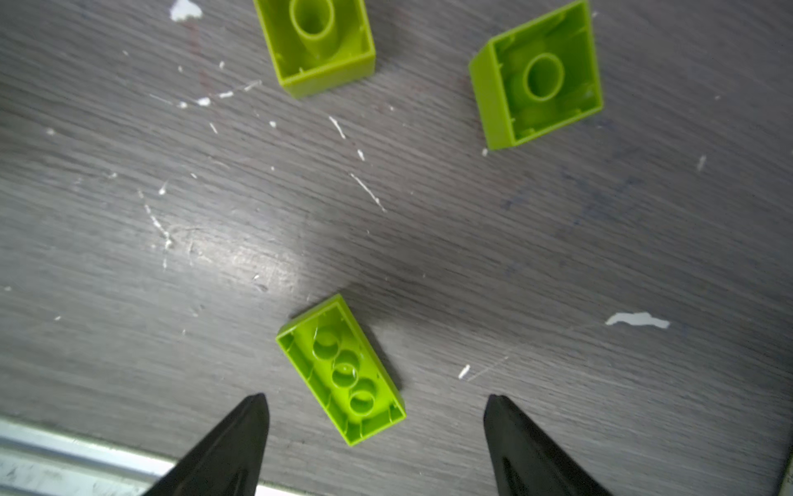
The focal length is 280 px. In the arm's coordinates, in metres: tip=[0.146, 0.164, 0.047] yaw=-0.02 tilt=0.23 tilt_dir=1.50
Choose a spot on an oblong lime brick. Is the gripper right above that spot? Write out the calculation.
Oblong lime brick: at (341, 372)
Going straight down, the gripper lands at: (383, 340)
Error right in the picture ≈ -0.019 m
Error up in the picture ≈ -0.011 m
Picture right, in the arm's axes = (cos(yaw), sin(yaw)) = (cos(-0.02), sin(-0.02)) = (1.000, -0.020)
Picture up, in the arm's axes = (-sin(yaw), cos(yaw)) = (0.020, 1.000)
Move = error right · picture right + error up · picture up = -0.019 · (1.000, -0.020) + (-0.011) · (0.020, 1.000) = (-0.019, -0.011) m
Target = tip + move = (0.146, 0.164) + (-0.019, -0.011) = (0.127, 0.153) m
Distance to move = √((-0.019)² + (-0.011)²) = 0.022 m
Lined up (within 0.02 m)? 0.022 ≥ 0.02, so no
